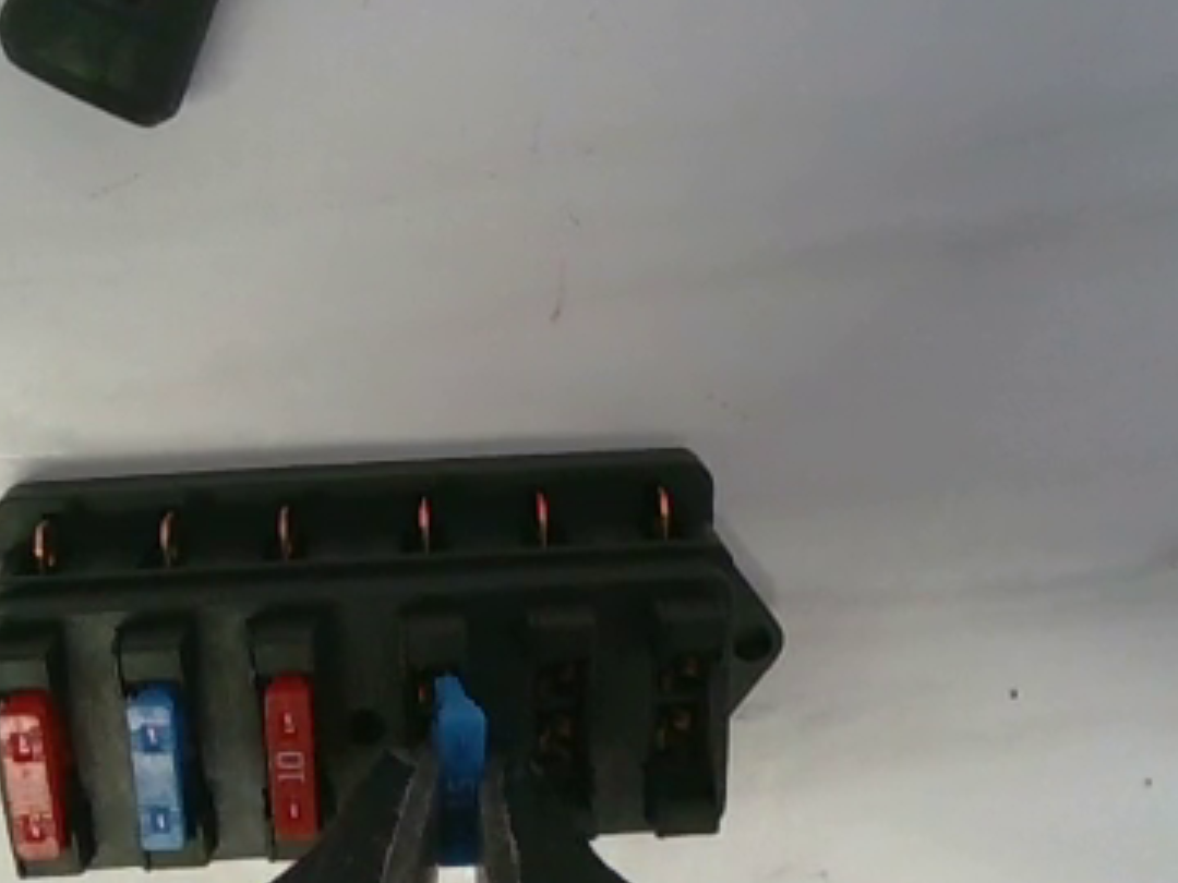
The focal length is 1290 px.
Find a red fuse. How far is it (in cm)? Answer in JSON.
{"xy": [31, 740], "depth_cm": 15.1}
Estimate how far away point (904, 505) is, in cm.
18.0
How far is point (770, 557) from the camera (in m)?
0.182
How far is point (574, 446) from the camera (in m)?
0.174
